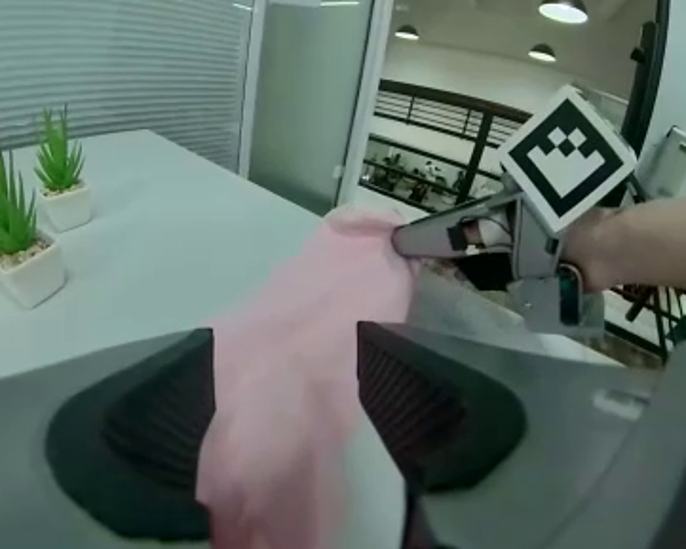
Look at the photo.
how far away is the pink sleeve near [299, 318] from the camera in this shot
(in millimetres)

~232 millimetres

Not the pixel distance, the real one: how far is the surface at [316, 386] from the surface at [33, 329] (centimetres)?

~21.0 centimetres

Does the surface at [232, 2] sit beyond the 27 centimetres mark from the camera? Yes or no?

yes

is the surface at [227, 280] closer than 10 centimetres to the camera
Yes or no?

no

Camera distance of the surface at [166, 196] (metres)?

~0.327 metres

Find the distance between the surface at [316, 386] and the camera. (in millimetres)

~196 millimetres

